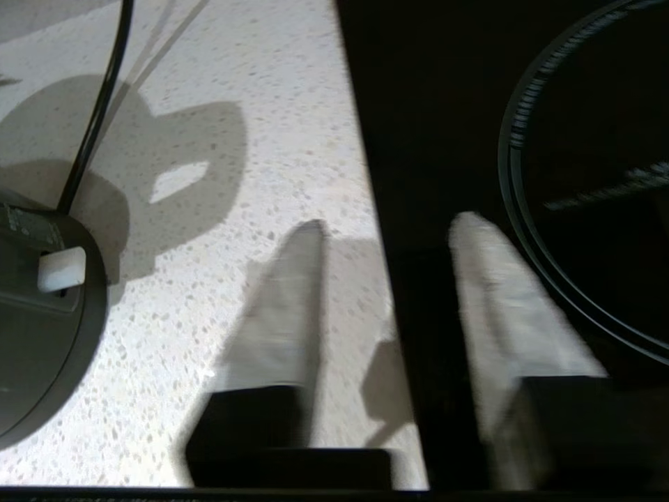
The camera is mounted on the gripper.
What's the camera's distance to the point at <311, 44> (mm)?
=> 273 millimetres
Let me know the depth of the point at <140, 183>. Give it in mm.
=> 276 millimetres
How far is the point at <162, 350> from me, looking through this camera (mm)?
=> 236 millimetres
